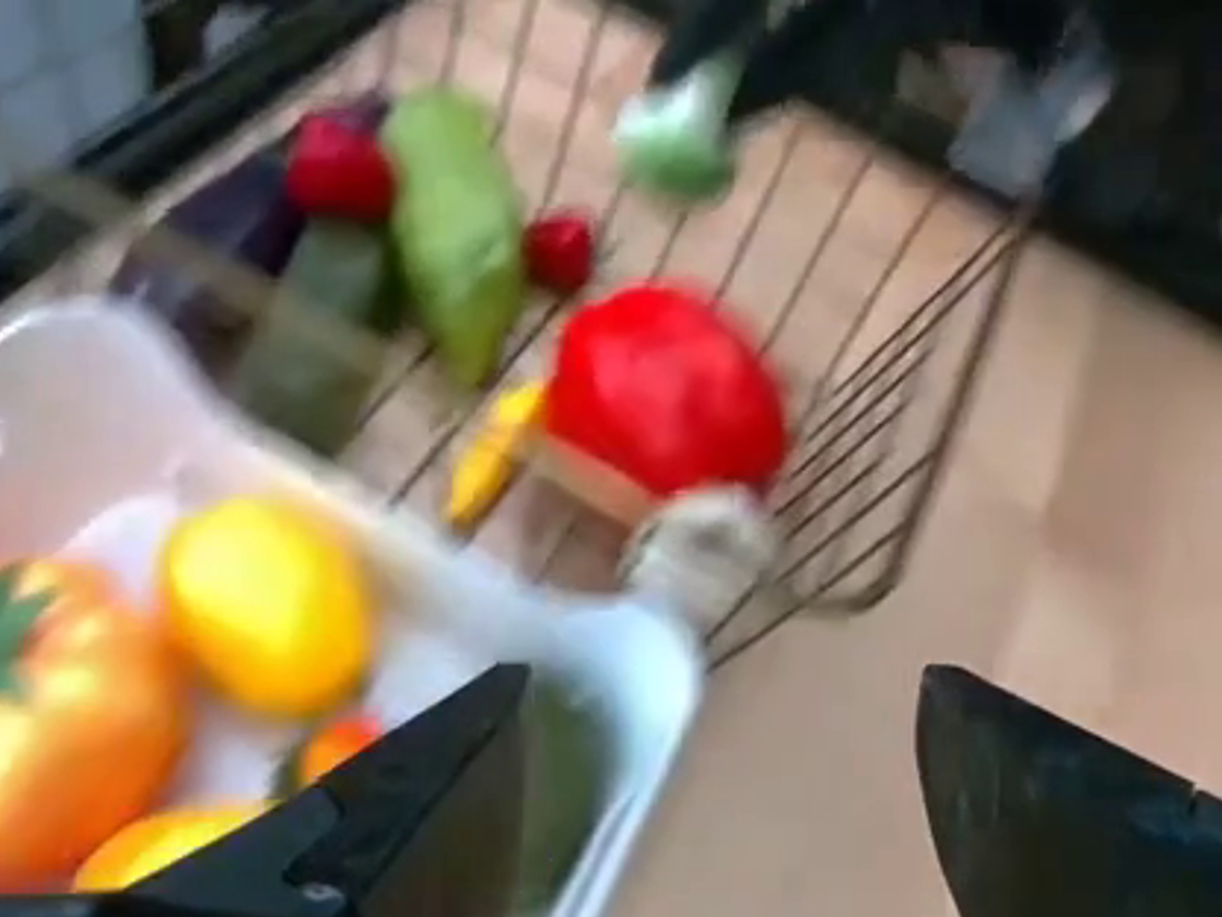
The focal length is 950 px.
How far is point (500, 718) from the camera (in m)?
0.090
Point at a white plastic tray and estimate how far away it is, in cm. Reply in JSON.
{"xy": [42, 451], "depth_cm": 25.8}
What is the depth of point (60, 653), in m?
0.215
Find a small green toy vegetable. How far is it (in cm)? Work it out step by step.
Location: (459, 204)
Opposite edges: (399, 243), (522, 230)
Size in the image = √((522 − 399)² + (243 − 230)²) = 124 px
Physical size ≈ 4.5 cm
Distance from the camera = focal length × physical size / size in the image = 950 × 4.5 / 124 = 34.5 cm
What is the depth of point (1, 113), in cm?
35.8
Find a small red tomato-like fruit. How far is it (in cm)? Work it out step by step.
Location: (336, 163)
Opposite edges: (288, 159), (392, 174)
Size in the image = √((392 − 288)² + (174 − 159)²) = 105 px
Physical size ≈ 3.6 cm
Distance from the camera = focal length × physical size / size in the image = 950 × 3.6 / 105 = 32.6 cm
